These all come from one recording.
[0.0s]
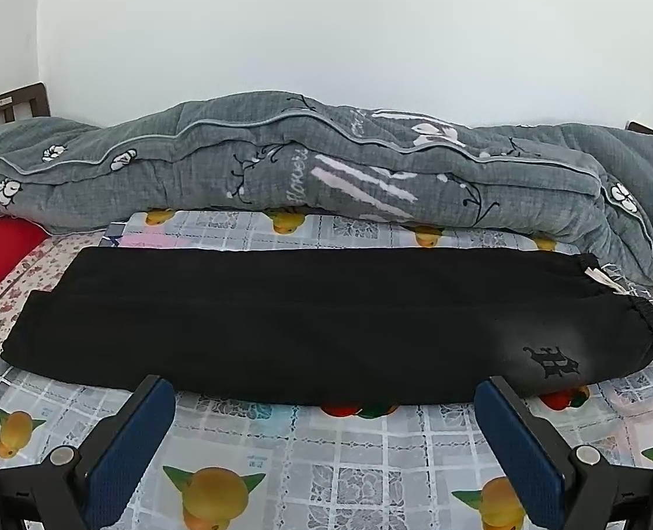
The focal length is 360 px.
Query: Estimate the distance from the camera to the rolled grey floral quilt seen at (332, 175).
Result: approx. 0.572 meters
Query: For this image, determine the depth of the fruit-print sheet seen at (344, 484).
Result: approx. 0.258 meters
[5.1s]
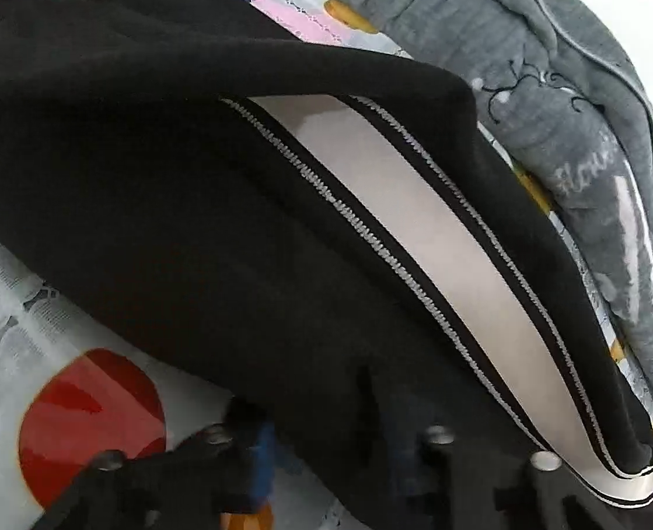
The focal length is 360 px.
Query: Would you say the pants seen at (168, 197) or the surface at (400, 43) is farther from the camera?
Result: the surface at (400, 43)
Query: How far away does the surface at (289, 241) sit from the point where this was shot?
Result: approx. 0.118 meters
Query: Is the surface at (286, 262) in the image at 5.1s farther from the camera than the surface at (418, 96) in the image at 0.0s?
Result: no
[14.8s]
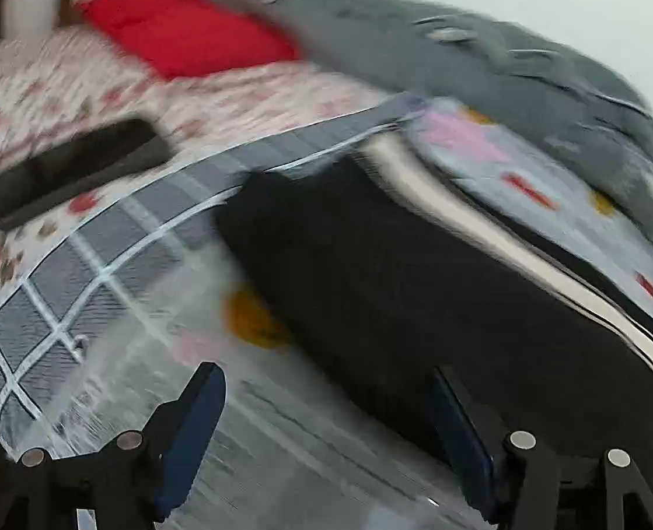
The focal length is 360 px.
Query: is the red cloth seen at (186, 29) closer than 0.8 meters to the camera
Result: yes
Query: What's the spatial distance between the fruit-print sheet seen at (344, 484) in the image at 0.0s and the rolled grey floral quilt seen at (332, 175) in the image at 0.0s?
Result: approx. 0.454 meters
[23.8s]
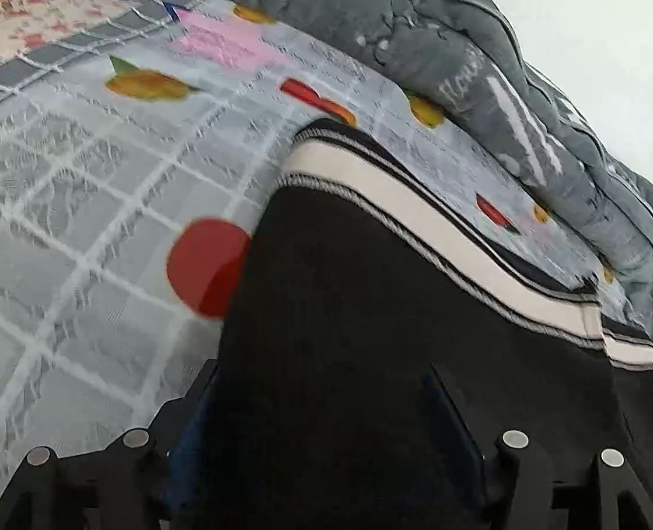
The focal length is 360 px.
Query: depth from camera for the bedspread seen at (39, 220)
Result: approx. 0.106 meters
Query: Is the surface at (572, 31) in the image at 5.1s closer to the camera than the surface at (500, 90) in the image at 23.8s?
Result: yes
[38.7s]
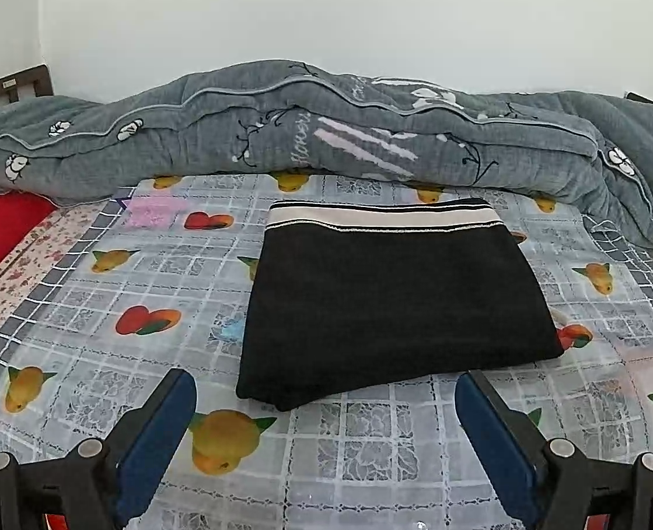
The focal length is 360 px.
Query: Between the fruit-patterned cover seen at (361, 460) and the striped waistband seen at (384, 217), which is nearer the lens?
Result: the fruit-patterned cover
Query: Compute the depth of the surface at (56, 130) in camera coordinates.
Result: approx. 0.614 meters
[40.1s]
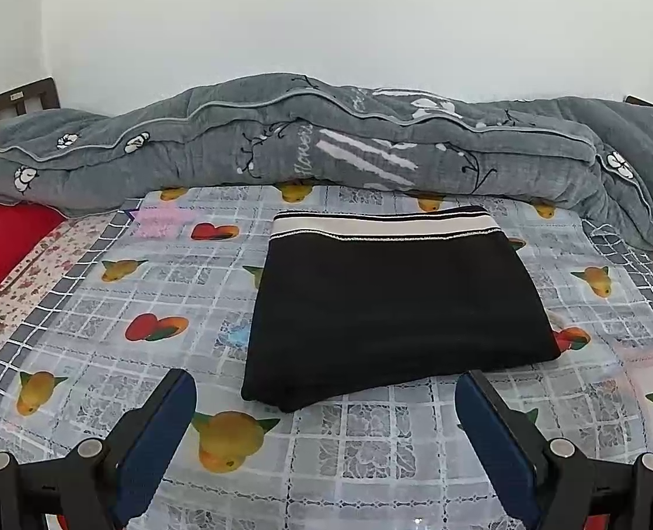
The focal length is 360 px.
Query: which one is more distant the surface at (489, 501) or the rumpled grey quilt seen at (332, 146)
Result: the rumpled grey quilt seen at (332, 146)
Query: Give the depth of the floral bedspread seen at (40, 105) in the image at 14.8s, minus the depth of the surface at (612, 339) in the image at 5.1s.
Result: -0.079 meters
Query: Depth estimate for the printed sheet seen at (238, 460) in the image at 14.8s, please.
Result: approx. 0.121 meters
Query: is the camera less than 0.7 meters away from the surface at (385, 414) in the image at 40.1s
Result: yes
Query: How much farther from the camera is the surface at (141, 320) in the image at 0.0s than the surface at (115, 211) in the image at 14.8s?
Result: 0.203 meters
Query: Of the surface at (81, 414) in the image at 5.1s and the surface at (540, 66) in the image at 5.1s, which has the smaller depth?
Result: the surface at (81, 414) in the image at 5.1s
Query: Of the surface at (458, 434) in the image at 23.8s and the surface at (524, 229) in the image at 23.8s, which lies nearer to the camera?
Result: the surface at (458, 434) in the image at 23.8s
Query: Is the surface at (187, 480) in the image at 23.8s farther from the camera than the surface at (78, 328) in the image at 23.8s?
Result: no
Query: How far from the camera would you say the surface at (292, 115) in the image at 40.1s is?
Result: approx. 0.638 meters
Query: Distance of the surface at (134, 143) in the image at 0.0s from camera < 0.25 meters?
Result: no
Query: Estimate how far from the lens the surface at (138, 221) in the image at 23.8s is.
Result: approx. 0.132 meters
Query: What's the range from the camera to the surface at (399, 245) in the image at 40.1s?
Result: approx. 0.458 meters
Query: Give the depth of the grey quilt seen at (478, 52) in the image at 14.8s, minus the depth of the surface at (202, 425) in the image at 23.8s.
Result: 0.383 meters
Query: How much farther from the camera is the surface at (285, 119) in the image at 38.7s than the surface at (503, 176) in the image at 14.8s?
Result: 0.207 meters
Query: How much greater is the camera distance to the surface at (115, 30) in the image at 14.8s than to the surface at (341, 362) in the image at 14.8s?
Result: approx. 0.229 meters
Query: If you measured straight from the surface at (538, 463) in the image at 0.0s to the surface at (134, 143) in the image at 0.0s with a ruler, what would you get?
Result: approx. 0.744 meters
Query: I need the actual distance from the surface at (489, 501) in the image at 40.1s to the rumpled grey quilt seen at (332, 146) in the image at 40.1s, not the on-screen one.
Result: approx. 0.559 meters
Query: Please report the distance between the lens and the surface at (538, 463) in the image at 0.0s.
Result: approx. 0.067 meters
